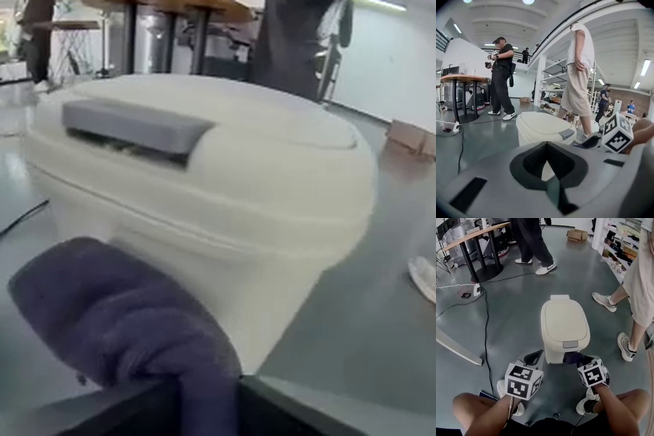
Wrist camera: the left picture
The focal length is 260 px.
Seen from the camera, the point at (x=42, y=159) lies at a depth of 0.118 metres.
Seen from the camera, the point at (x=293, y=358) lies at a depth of 0.455 metres.
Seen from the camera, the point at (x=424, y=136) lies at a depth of 2.217 metres.
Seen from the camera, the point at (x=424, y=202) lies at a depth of 1.377 metres.
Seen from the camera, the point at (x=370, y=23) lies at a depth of 4.061 metres.
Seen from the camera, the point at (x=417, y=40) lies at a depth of 3.741 metres.
